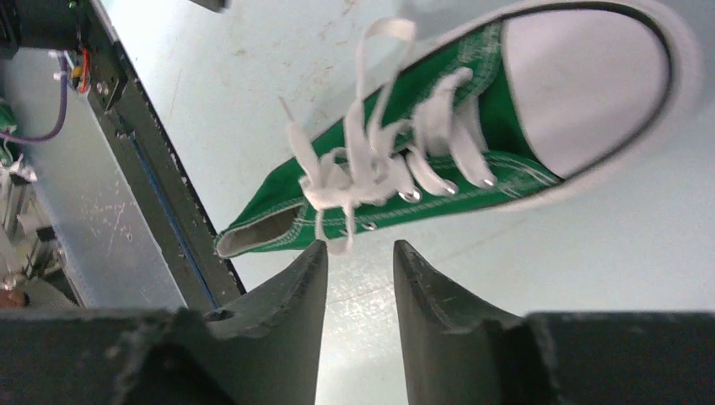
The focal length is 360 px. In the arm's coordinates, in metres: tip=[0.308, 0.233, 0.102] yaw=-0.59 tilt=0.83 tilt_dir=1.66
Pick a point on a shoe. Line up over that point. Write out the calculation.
Shoe: pixel (550, 90)
Where the gripper would land: (411, 217)
Gap right in the picture ≈ 0.058 m
Gap up in the picture ≈ 0.061 m
Picture right, in the arm's axes = (cos(yaw), sin(yaw)) = (cos(-0.59), sin(-0.59)) = (0.831, -0.556)
Picture up, in the arm's axes = (-sin(yaw), cos(yaw)) = (0.556, 0.831)
Move = gap right × picture right + gap up × picture up = 0.058 × (0.831, -0.556) + 0.061 × (0.556, 0.831) = (0.082, 0.018) m
Goal = tip + move = (0.308, 0.233) + (0.082, 0.018) = (0.390, 0.251) m
Distance to move = √(0.082² + 0.018²) = 0.084 m
Already lined up (within 0.02 m)? 0.084 ≥ 0.02, so no
